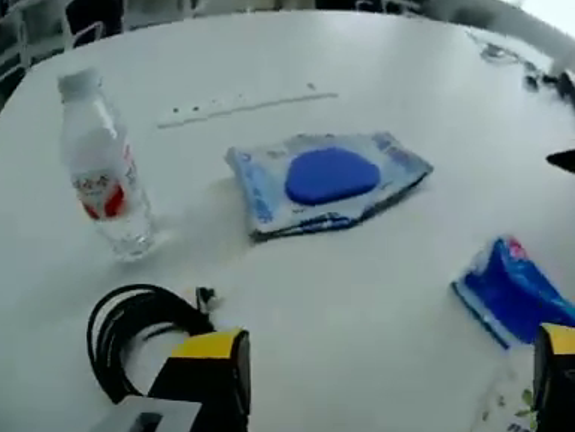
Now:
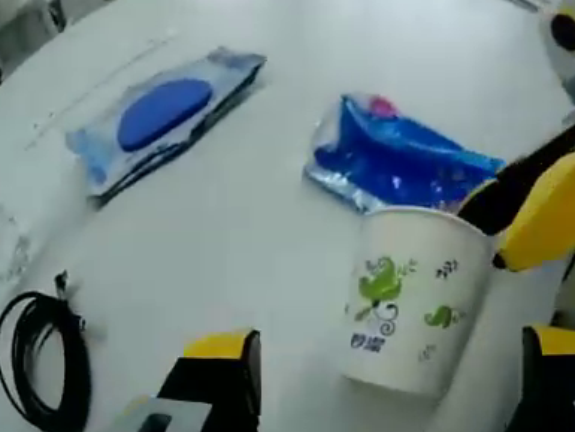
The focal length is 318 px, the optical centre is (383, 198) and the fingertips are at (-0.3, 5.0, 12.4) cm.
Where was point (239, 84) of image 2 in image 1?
[408, 185]
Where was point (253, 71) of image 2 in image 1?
[420, 176]
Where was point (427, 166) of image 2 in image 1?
[543, 311]
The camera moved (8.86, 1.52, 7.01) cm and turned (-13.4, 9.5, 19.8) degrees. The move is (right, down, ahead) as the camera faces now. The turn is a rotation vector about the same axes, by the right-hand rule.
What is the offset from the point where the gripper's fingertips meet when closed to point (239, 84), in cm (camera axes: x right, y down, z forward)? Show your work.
Same point in image 1: (408, 185)
Lens distortion: too large to triangulate
Depth by eye: about 26.7 cm
Right of the camera: about -13.8 cm
Down from the camera: about -10.9 cm
Offset = (right, down, depth) - fingertips = (-13.8, -10.9, 26.7) - (-0.3, 5.0, 12.4) = (-13.5, -15.9, 14.3) cm
Is that point where the fingertips would close? no
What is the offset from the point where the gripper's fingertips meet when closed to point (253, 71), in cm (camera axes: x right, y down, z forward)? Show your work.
Same point in image 1: (420, 176)
Lens distortion: too large to triangulate
Depth by eye: about 27.7 cm
Right of the camera: about -12.9 cm
Down from the camera: about -12.6 cm
Offset = (right, down, depth) - fingertips = (-12.9, -12.6, 27.7) - (-0.3, 5.0, 12.4) = (-12.6, -17.6, 15.3) cm
Is that point where the fingertips would close? no
